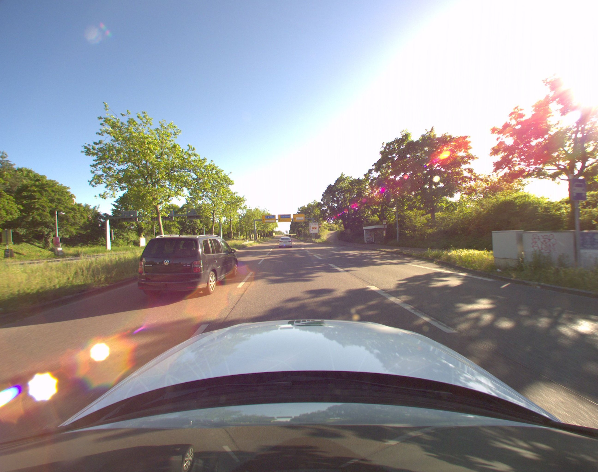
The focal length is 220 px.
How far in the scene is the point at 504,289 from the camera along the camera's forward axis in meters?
5.74

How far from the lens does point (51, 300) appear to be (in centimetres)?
503

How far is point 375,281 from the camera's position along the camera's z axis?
7167mm

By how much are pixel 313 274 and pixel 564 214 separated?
1319 centimetres

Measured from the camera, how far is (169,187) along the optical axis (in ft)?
63.5

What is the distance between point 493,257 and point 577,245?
225 cm

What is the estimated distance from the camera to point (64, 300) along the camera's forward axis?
5.30 m

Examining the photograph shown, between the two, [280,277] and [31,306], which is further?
[280,277]

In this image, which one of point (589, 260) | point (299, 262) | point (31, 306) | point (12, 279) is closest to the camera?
point (31, 306)

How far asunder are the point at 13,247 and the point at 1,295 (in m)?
39.7

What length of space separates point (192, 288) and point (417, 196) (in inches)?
861

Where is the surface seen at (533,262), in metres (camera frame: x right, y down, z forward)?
(7.34, 0.87, 7.13)

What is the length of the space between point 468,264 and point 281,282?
7713 millimetres

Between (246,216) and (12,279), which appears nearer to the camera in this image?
(12,279)

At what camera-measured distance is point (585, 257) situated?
244 inches

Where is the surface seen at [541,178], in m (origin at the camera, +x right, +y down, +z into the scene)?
(15.06, -3.53, 14.16)

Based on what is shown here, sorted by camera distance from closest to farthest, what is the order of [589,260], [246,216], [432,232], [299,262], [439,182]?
[589,260]
[299,262]
[432,232]
[439,182]
[246,216]

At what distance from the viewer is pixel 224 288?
6607mm

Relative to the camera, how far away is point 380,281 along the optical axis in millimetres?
7053

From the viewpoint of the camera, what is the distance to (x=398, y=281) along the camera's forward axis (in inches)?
274

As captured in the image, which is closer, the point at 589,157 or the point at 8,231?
the point at 589,157

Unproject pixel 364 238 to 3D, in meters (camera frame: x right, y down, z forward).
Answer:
(9.57, 0.57, 34.81)

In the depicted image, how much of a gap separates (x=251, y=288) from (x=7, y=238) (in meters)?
36.7
